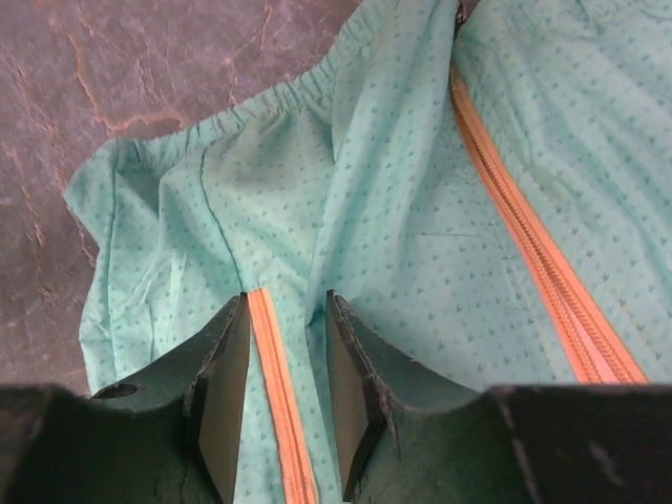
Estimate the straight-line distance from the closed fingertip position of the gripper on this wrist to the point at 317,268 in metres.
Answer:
0.017

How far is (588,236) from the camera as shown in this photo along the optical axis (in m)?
0.169

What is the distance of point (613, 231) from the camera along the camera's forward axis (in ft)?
0.544

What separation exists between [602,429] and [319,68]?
21.4cm

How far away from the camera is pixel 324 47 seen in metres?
0.231

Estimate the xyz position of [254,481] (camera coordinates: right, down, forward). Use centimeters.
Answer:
(-3.1, 8.8, 17.0)

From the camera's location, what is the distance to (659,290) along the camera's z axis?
159mm

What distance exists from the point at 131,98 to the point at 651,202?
9.89 inches

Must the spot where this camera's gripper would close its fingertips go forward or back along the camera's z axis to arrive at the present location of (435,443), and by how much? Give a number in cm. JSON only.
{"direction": "back", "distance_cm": 10.3}

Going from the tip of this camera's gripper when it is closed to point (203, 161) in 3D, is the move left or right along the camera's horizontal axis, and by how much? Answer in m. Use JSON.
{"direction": "left", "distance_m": 0.044}

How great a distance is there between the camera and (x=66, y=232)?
235mm

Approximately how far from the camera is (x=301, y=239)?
17.6cm

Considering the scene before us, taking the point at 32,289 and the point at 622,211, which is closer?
the point at 622,211

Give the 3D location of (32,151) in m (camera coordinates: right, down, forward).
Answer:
(-0.185, -0.061, 0.258)

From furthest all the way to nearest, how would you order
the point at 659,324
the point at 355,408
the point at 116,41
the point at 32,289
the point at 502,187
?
the point at 116,41, the point at 32,289, the point at 502,187, the point at 659,324, the point at 355,408

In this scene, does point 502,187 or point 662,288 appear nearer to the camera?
point 662,288

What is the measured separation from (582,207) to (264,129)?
13.4 cm

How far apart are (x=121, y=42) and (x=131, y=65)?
0.071 feet

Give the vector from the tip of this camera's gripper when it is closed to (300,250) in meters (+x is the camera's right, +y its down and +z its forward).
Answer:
(0.002, -0.018, 0.028)

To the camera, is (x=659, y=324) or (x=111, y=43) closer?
(x=659, y=324)

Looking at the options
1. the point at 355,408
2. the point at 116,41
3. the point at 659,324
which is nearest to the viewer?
the point at 355,408

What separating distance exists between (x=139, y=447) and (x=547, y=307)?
0.150m

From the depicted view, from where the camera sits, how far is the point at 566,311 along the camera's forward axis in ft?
0.536

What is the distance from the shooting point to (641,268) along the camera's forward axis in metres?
0.161

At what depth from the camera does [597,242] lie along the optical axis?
0.168 metres

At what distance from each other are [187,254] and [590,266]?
0.153 metres

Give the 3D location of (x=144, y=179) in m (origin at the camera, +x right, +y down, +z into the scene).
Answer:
(-0.092, -0.035, 0.210)
